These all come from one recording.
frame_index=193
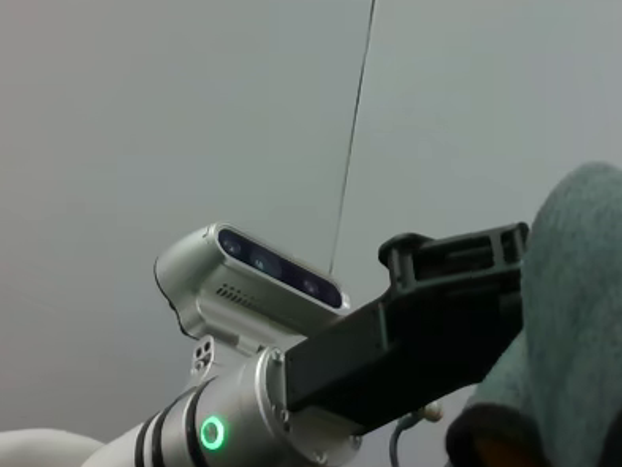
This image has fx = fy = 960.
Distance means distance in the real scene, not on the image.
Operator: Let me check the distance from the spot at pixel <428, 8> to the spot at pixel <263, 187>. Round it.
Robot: 20cm
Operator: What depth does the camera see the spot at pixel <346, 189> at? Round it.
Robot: 71cm
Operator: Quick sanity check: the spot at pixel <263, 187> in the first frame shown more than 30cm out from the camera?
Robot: Yes
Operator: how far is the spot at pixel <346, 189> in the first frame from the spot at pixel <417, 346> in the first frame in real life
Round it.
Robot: 35cm
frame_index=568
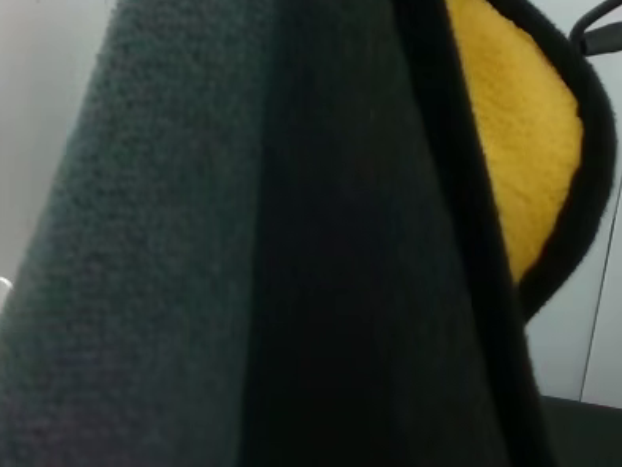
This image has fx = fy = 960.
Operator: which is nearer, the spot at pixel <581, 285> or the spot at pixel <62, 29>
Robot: The spot at pixel <581, 285>
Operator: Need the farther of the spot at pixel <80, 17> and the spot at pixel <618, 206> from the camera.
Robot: The spot at pixel <80, 17>
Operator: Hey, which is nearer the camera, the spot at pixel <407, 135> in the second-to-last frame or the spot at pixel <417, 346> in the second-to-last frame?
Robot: The spot at pixel <417, 346> in the second-to-last frame
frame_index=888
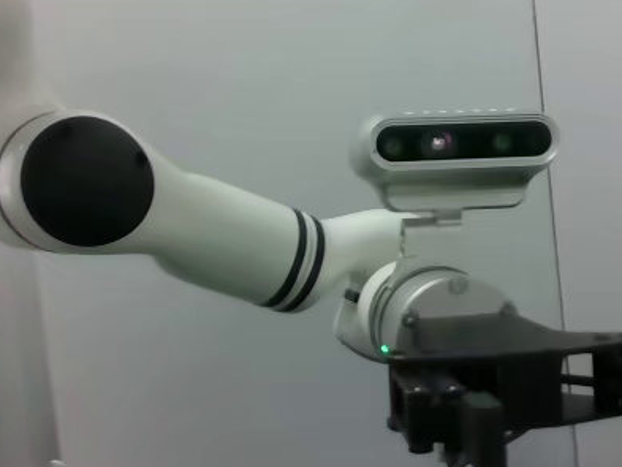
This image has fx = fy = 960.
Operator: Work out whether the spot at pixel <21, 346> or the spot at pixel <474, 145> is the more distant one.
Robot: The spot at pixel <21, 346>
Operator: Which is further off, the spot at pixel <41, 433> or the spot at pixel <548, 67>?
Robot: The spot at pixel <41, 433>
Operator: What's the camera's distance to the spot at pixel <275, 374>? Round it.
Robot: 74cm
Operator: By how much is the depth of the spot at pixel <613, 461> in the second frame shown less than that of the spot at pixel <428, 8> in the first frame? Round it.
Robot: 10cm
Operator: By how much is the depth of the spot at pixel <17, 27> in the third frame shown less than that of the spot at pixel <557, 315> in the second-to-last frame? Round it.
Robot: 32cm
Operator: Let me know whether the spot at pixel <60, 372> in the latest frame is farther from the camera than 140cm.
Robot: No
